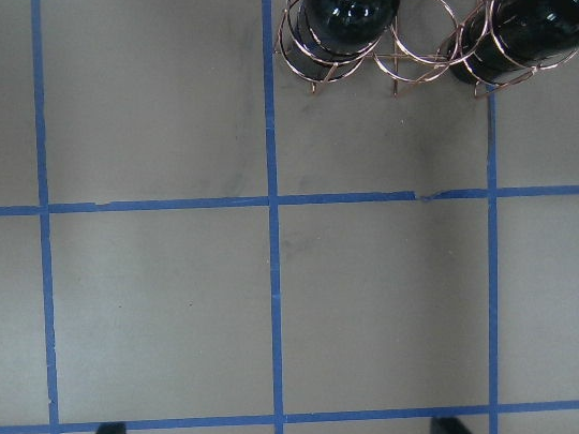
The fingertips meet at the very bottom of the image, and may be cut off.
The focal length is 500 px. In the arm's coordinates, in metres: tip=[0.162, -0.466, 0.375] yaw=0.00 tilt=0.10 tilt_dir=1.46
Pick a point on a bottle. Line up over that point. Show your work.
Bottle: pixel (534, 23)
Spot straight below the gripper: (247, 303)
Offset right in the picture ≈ 0.220 m
Offset up in the picture ≈ 0.228 m
Picture right, in the arm's axes = (cos(yaw), sin(yaw)) = (cos(0.00), sin(0.00)) = (1.000, 0.000)
Picture up, in the arm's axes = (-sin(yaw), cos(yaw)) = (0.000, 1.000)
Move = offset right × picture right + offset up × picture up = 0.220 × (1.000, 0.000) + 0.228 × (0.000, 1.000) = (0.220, 0.228) m
Target = tip + move = (0.162, -0.466) + (0.220, 0.228) = (0.382, -0.238) m
Length of the move = √(0.220² + 0.228²) = 0.317 m
Lined up to begin with (within 0.02 m)? 0.317 ≥ 0.02, so no
